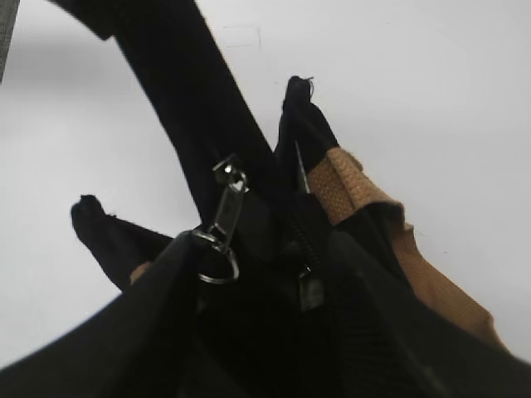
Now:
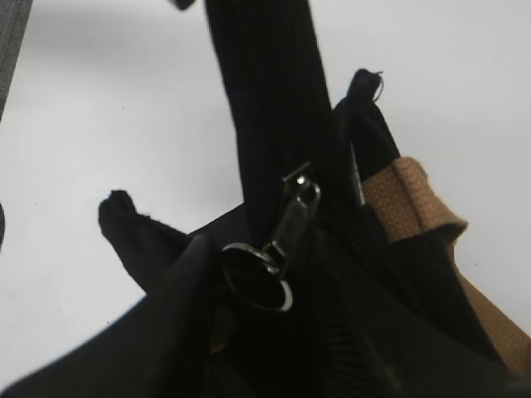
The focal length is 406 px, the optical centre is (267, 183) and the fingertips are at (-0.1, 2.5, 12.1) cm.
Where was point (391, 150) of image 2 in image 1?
[326, 144]
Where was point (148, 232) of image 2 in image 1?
[117, 231]
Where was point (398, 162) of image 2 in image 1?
[330, 153]
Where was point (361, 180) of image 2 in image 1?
[306, 174]
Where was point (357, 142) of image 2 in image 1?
[299, 140]
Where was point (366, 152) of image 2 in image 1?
[306, 148]
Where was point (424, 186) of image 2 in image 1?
[353, 172]
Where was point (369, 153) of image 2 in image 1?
[309, 149]
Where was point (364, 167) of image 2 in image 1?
[307, 162]
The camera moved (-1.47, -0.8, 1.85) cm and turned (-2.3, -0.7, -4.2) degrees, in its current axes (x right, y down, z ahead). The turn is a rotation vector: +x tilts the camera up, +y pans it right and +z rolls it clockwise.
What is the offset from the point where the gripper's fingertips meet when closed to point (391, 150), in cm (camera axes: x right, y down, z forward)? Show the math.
Same point in image 1: (326, 144)
Lens distortion: small
With the camera's turn undone = (326, 144) rotated by (2.3, 0.7, 4.2) degrees = (335, 132)
Parallax in x = 335 − 391 = -56 px
Pixels from centre = 335 − 267 = 68 px
Depth = (focal length × move right − pixels from centre × move ahead) / parallax = (406 × (-1.47) − 68 × 1.85) / (-56) = (-596.82 − 125.8) / (-56) = -722.62 / (-56) = 12.9 cm
Right of the camera = (x − centre x) × depth / focal length = (391 − 267) × 12.9 / 406 = 3.9 cm
Down from the camera = (y − centre y) × depth / focal length = (150 − 183) × 12.9 / 406 = -1.0 cm
Offset = (right, down, depth) − fingertips = (3.9, -1.0, 12.9) − (-0.1, 2.5, 12.1) = (4.0, -3.5, 0.8) cm
Between the fingers? no
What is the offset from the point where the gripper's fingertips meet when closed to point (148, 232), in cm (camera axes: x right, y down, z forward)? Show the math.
Same point in image 1: (117, 231)
Lens distortion: small
With the camera's turn undone = (117, 231) rotated by (2.3, 0.7, 4.2) degrees = (121, 204)
Parallax in y = 204 − 232 = -28 px
Pixels from centre = 204 − 183 = 21 px
Depth = (focal length × move down − pixels from centre × move ahead) / parallax = (406 × (-0.8) − 21 × 1.85) / (-28) = (-324.8 − 38.85) / (-28) = -363.65 / (-28) = 13.0 cm
Right of the camera = (x − centre x) × depth / focal length = (148 − 267) × 13.0 / 406 = -3.8 cm
Down from the camera = (y − centre y) × depth / focal length = (232 − 183) × 13.0 / 406 = 1.6 cm
Offset = (right, down, depth) − fingertips = (-3.8, 1.6, 13.0) − (-0.1, 2.5, 12.1) = (-3.7, -0.9, 0.9) cm
Between the fingers? maybe
